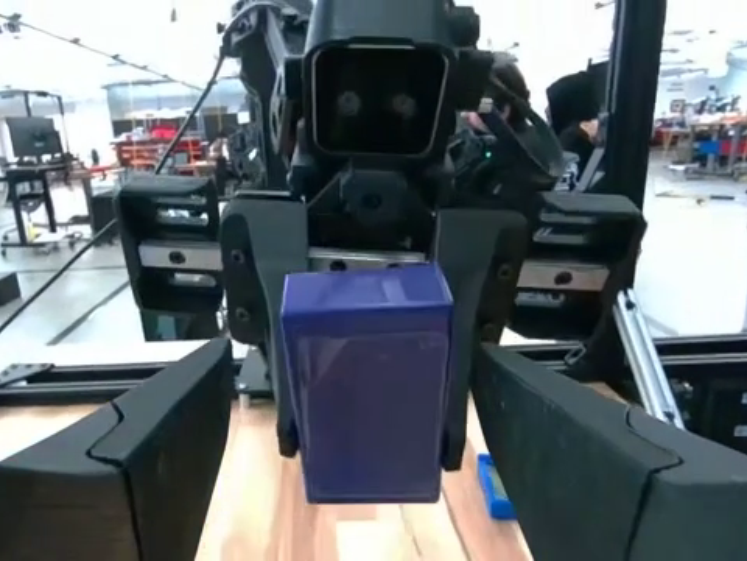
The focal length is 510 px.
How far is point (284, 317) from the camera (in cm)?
10.0
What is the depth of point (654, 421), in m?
0.069
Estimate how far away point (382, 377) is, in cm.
10.5
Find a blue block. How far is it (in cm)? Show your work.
Pixel: (364, 318)
Edges: (287, 384), (447, 384)
Size in pixels = 447 - 287 = 160 px
True size ~ 3.4 cm
Distance = focal length * true size / size in pixels = 510 * 3.4 / 160 = 10.8 cm
